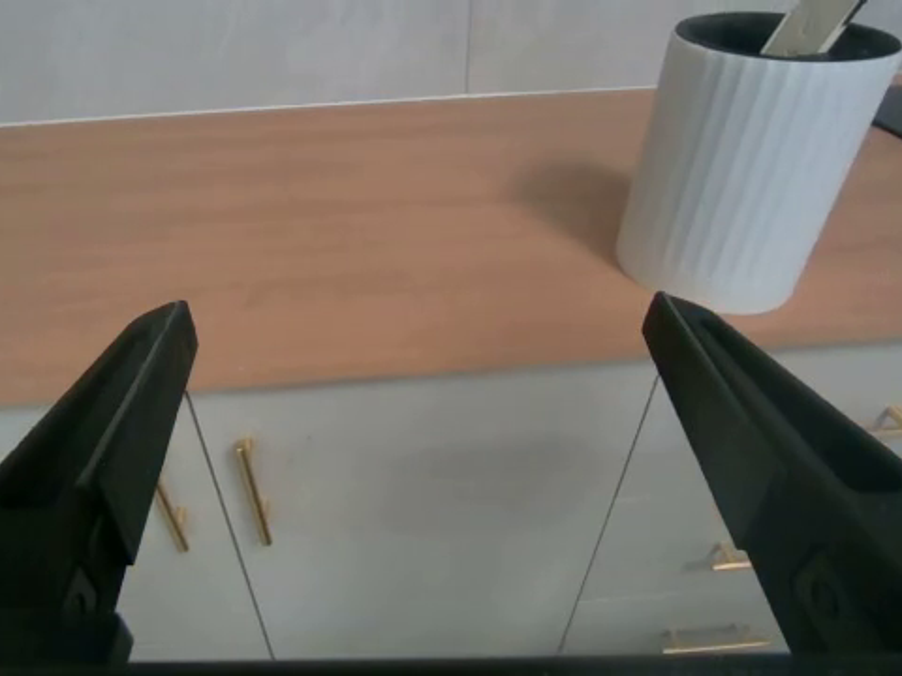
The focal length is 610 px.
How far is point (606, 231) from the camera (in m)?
0.584
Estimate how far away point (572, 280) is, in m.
0.526
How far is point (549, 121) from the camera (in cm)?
81.4
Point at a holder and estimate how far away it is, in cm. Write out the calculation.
Location: (756, 160)
Opposite edges: (656, 97), (843, 185)
Size in the image = √((843 − 656)² + (185 − 97)²) = 207 px
Real size ≈ 14.0 cm
Distance = focal length × real size / size in the image = 610 × 14.0 / 207 = 41.3 cm
